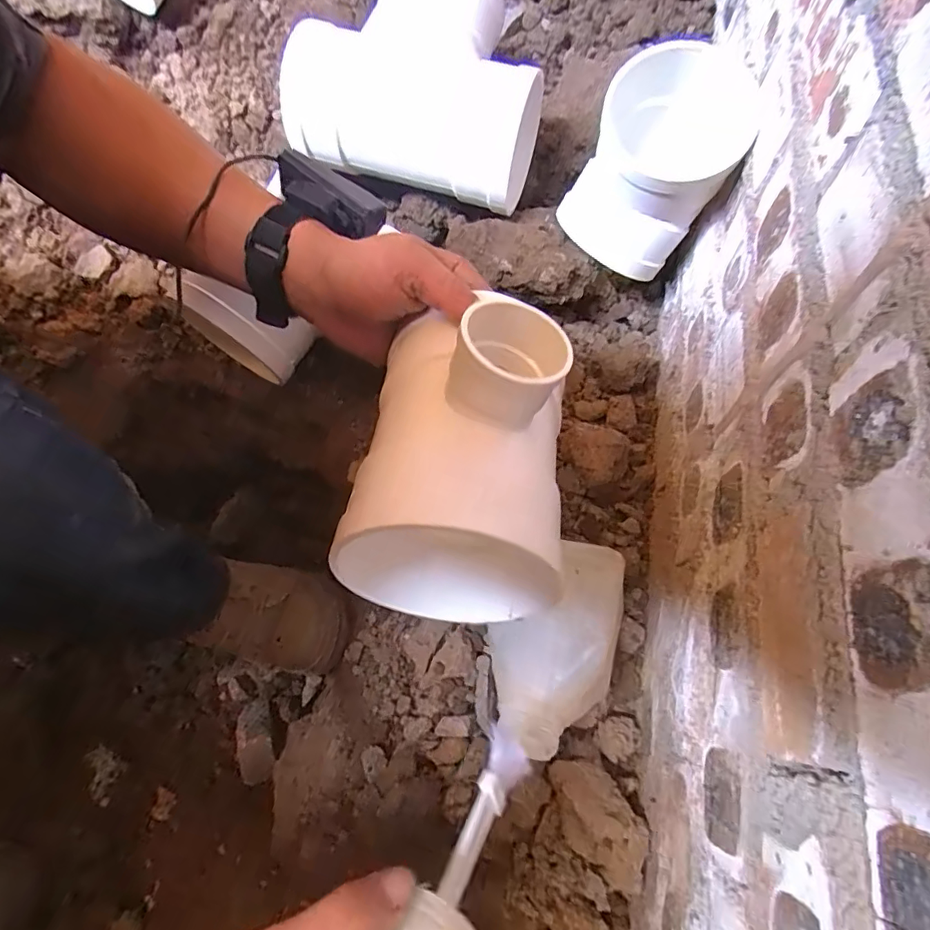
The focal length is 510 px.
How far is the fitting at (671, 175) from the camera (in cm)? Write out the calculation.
Edges: (727, 51), (582, 249)
Actual span ≈ 22.1 cm
Span in the image = √((727 - 582)² + (249 - 51)²) = 245 px
Depth = focal length × actual span / span in the image = 510 × 22.1 / 245 = 46.0 cm
